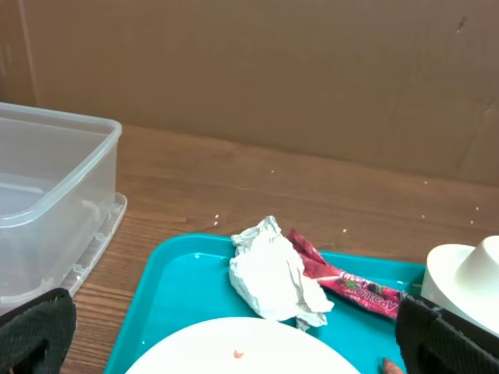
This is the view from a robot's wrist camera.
fingers to the snack wrapper @ (350,286) how far
(in inches) Answer: 9.3 in
fingers to the crumpled tissue @ (267,275) how far
(in inches) Answer: 8.0 in
fingers to the teal tray @ (163,281) how far
(in inches) Answer: 9.1 in
